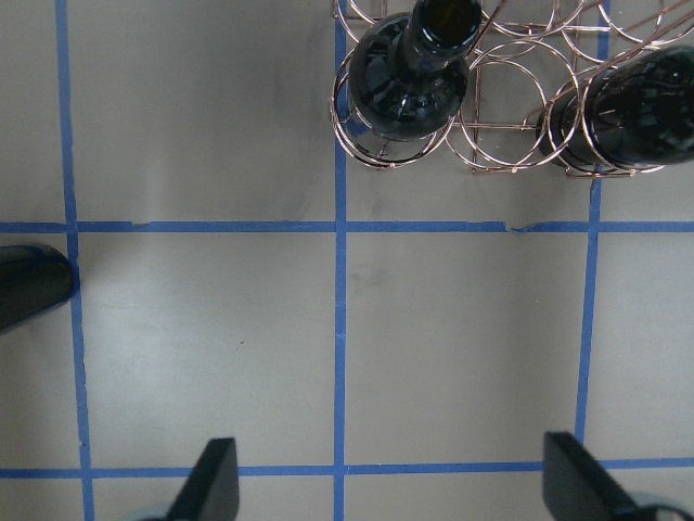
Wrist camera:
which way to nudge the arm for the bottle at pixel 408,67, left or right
right
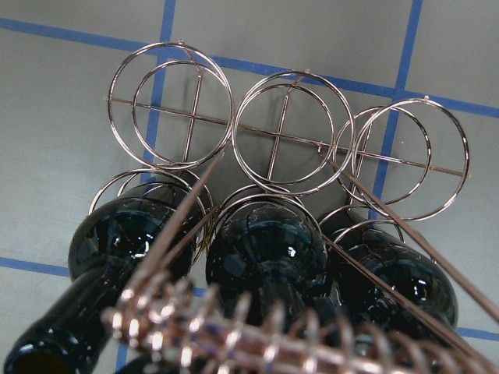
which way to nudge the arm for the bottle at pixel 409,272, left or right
right
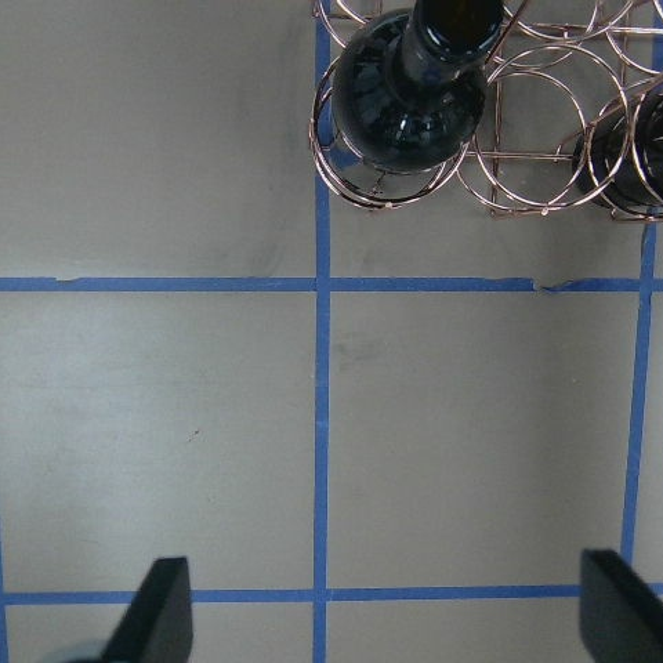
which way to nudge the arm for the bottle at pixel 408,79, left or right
right
